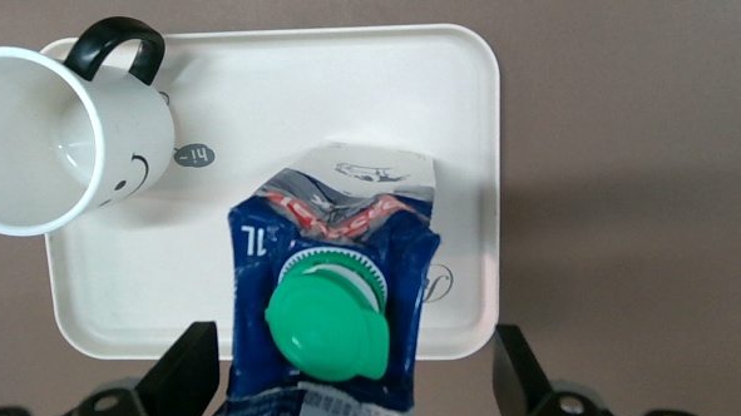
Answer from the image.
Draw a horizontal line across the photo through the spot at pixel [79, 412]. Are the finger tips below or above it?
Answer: above
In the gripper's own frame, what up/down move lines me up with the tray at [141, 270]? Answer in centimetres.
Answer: 3.6 centimetres down
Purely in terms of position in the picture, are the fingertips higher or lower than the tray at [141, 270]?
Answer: lower
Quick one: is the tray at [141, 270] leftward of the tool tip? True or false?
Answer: true
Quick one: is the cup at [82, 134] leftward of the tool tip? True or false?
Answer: true
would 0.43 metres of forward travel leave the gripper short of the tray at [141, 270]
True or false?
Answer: false
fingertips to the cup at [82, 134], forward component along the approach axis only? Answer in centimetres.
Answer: about 16.4 centimetres
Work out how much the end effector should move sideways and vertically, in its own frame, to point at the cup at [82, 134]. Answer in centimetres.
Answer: 19.3 centimetres left, 6.0 centimetres up
